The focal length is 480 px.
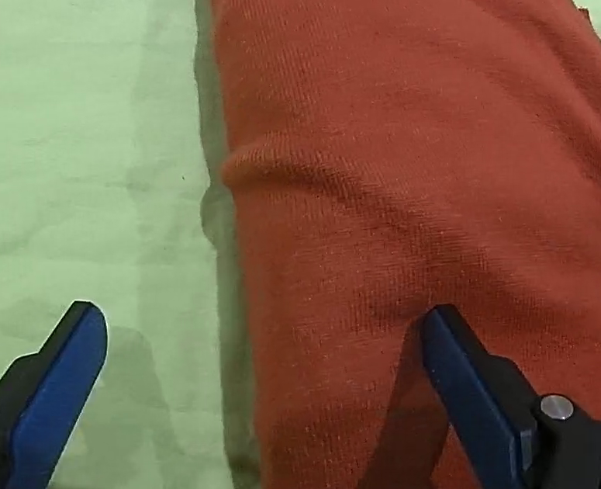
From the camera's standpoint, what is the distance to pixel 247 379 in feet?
0.43

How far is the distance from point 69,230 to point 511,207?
0.420 ft

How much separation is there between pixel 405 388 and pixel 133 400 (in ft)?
0.22

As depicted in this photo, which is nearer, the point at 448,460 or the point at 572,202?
the point at 448,460

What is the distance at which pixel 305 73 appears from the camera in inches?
5.01

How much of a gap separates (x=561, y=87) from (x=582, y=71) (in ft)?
0.07

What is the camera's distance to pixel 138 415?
0.12 meters

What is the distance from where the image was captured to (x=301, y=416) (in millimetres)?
108

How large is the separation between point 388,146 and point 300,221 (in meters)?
0.03

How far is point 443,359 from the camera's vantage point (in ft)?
0.34

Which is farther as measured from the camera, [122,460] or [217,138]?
[217,138]

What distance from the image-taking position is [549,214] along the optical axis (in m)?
0.14

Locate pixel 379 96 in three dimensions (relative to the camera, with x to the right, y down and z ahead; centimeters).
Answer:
(2.3, -4.1, 12.9)

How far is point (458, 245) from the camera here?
124mm

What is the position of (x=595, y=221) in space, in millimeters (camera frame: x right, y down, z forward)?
(111, -5, 155)

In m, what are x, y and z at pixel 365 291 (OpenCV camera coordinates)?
(0.016, 0.012, 0.117)

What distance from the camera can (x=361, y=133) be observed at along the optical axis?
0.12 metres

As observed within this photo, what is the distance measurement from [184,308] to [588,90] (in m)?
0.18

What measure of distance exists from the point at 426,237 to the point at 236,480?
0.08m

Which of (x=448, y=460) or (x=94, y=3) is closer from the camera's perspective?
(x=448, y=460)

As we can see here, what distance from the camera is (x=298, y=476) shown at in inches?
4.14
